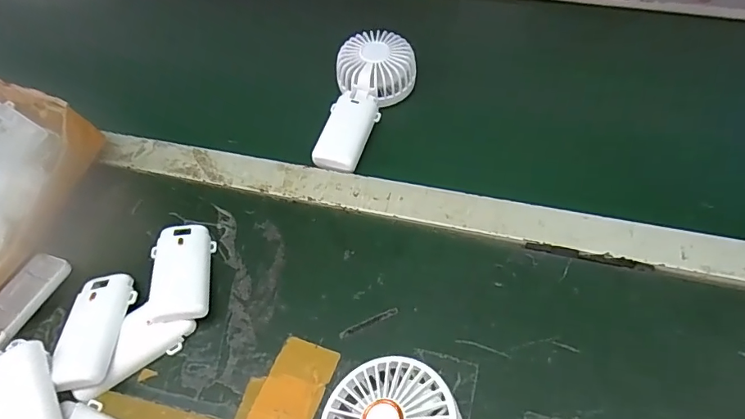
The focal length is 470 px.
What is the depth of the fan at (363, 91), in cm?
49.5
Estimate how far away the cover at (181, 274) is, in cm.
40.1
